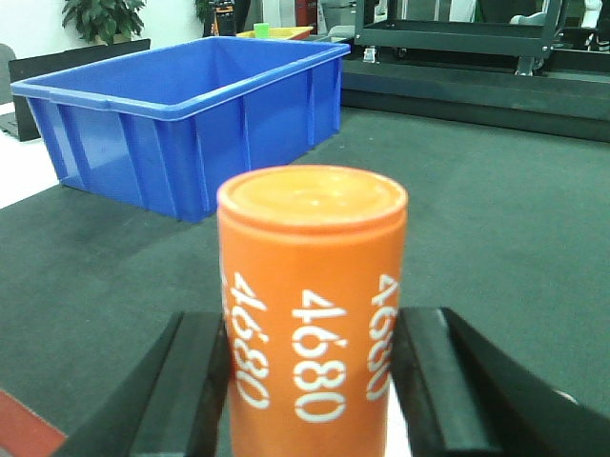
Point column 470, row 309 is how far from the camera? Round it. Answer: Approx. 50 cm.
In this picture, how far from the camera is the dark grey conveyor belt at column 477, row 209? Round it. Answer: Approx. 67 cm.
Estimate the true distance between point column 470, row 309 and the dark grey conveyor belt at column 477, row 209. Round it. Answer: Approx. 21 cm.
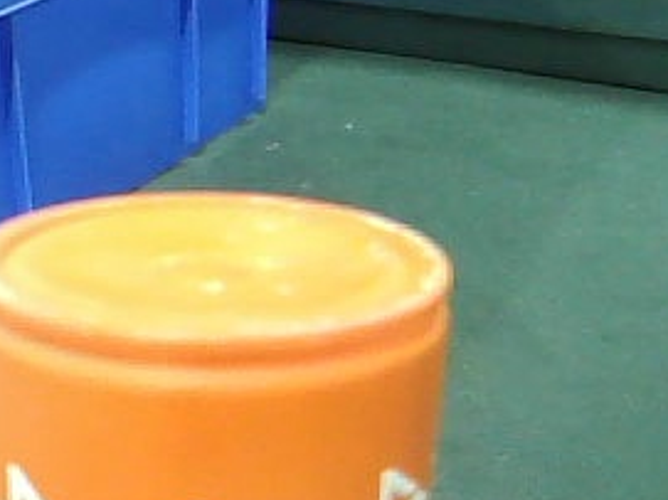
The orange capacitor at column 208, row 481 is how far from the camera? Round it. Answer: Approx. 9 cm.
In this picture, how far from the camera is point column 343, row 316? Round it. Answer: Approx. 9 cm.
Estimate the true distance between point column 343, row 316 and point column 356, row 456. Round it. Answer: Approx. 1 cm.
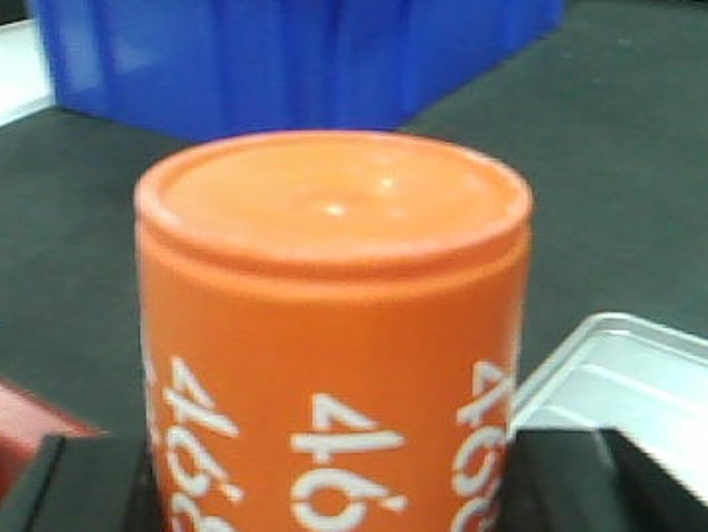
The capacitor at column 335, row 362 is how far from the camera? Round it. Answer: Approx. 9 cm.
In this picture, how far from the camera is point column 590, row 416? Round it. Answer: Approx. 51 cm.
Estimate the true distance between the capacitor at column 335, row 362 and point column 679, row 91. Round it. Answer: Approx. 85 cm.
